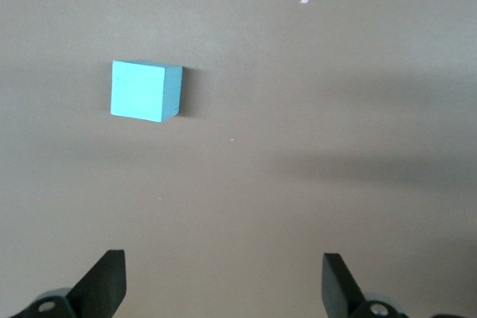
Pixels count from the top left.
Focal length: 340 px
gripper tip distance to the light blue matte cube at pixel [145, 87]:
247 mm
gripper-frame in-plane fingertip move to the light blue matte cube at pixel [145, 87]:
97 mm to the left, then 105 mm up
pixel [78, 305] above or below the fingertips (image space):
below
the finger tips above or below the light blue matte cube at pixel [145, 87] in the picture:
below
